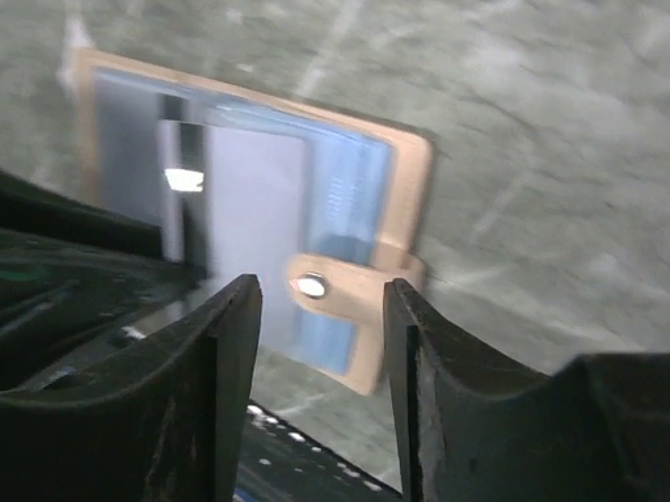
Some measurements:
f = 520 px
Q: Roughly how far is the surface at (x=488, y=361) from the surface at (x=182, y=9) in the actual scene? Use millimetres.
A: 172 millimeters
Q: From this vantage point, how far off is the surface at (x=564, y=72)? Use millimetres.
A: 138 millimeters
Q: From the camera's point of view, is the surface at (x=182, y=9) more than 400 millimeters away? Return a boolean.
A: false
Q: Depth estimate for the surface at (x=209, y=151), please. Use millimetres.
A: 192 millimeters
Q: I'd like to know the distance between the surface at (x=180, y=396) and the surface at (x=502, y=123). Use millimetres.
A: 123 millimeters
